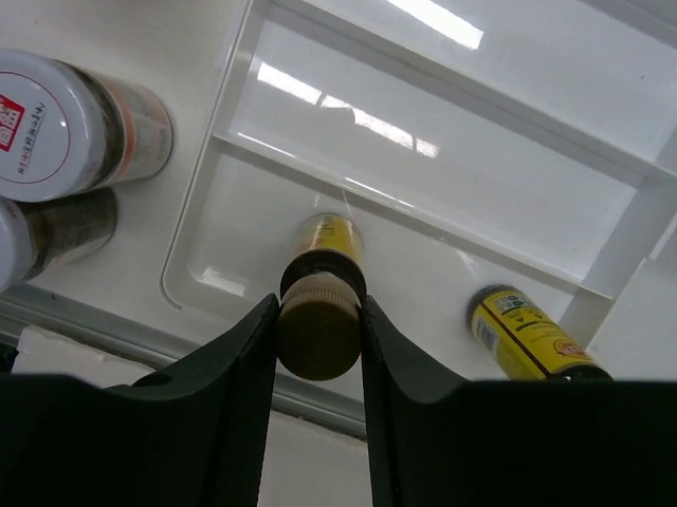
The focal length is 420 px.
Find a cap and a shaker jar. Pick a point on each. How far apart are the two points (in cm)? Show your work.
Cap: pixel (53, 129), depth ≈ 16.9 cm
Shaker jar: pixel (80, 131), depth ≈ 17.1 cm
Difference in the image plane ≈ 1.1 cm
Depth difference = 17.1 - 16.9 = 0.2 cm
Total distance = sqrt(difference in the image plane^2 + depth difference^2) = sqrt(1.1^2 + 0.2^2) = 1.1 cm
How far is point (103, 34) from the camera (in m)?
0.244
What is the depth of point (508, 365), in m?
0.228
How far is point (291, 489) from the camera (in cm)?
33.2
